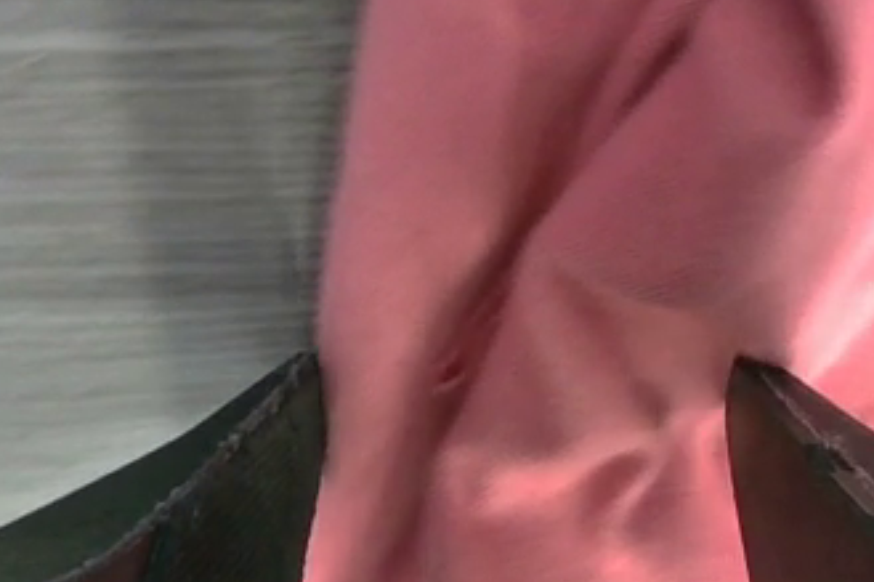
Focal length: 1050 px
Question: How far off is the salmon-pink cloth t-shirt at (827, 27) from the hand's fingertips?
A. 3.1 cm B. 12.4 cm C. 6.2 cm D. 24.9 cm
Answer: C

